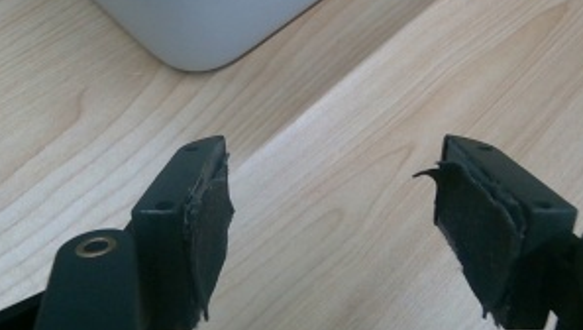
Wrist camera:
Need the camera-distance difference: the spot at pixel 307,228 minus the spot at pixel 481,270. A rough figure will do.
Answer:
Approximately 101 millimeters.
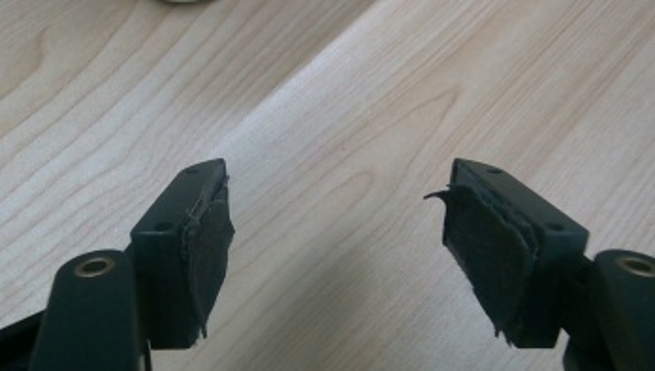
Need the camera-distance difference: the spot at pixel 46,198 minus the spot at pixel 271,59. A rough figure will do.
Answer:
Approximately -24 millimeters.
